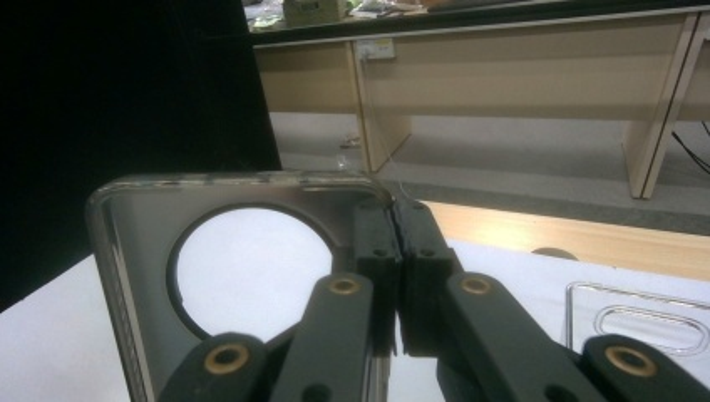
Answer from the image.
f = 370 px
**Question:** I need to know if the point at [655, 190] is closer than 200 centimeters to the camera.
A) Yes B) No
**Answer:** A)

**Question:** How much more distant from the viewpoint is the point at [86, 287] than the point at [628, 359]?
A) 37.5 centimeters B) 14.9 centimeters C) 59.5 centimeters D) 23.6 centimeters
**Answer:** A)

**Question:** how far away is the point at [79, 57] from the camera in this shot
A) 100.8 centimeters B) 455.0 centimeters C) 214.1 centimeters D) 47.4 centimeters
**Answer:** A)

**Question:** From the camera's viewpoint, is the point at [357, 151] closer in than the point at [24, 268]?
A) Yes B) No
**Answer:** B)

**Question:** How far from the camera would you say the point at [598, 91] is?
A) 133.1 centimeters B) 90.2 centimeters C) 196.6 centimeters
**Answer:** A)

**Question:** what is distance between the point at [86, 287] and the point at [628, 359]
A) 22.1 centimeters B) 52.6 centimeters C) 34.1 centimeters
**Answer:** B)

